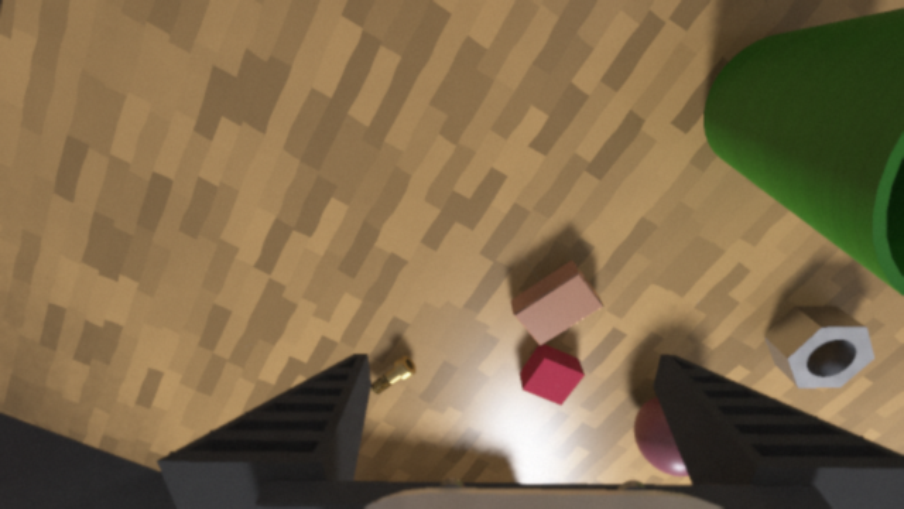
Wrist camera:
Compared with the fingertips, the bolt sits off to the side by 49 mm to the left.
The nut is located 219 mm from the end effector's fingertips.
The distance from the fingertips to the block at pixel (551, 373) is 121 mm.
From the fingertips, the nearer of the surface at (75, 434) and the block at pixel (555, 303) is the block at pixel (555, 303).
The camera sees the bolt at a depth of 252 mm.
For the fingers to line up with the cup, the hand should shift 84 mm to the right.
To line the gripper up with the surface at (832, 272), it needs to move 178 mm to the right.
